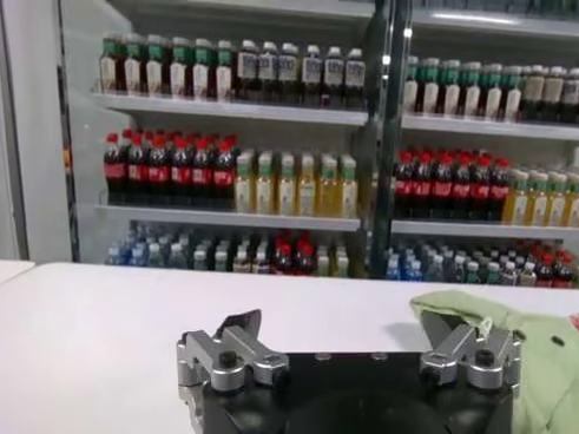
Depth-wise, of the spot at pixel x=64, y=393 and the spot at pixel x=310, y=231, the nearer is the spot at pixel x=64, y=393.
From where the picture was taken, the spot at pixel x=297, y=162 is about 4.4 ft away.
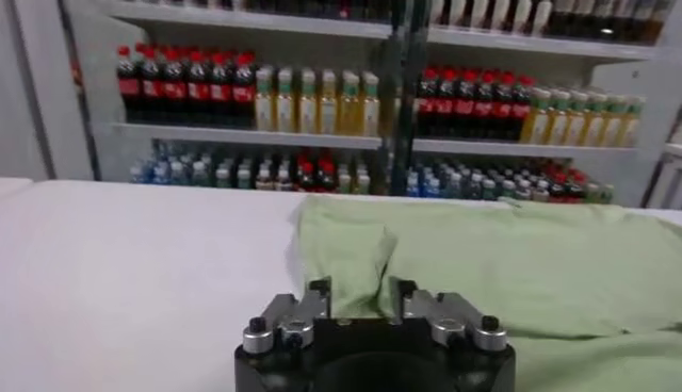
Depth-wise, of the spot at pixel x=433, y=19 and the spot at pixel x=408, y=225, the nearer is the spot at pixel x=408, y=225.
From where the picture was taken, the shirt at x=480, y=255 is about 1.2 ft away.
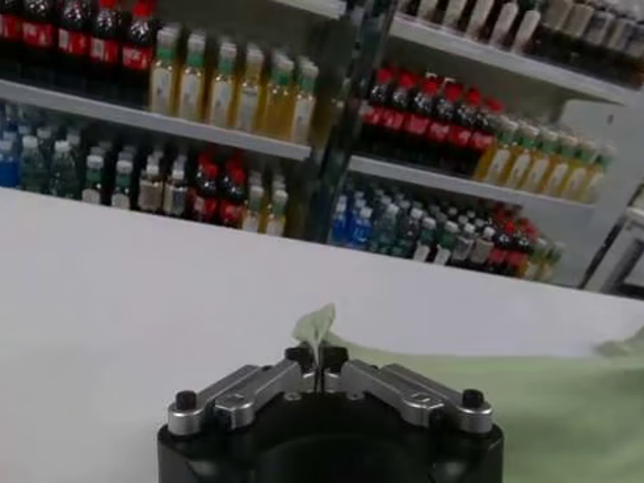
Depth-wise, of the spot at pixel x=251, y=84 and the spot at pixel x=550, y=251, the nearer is the spot at pixel x=251, y=84.
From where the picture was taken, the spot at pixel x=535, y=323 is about 1.6 ft away.
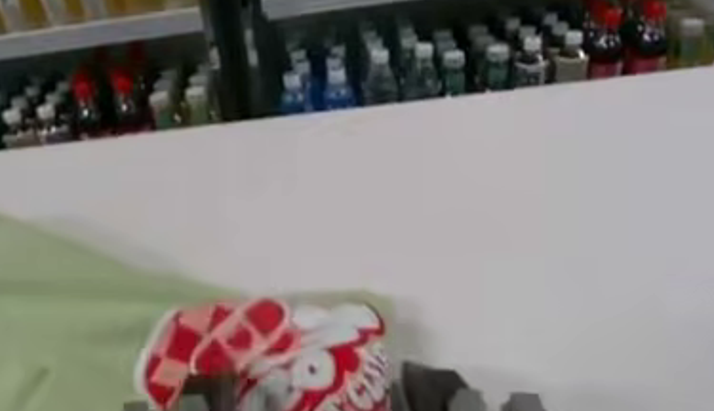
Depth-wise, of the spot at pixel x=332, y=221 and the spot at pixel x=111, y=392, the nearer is the spot at pixel x=111, y=392.
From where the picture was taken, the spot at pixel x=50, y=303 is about 0.9 ft away.
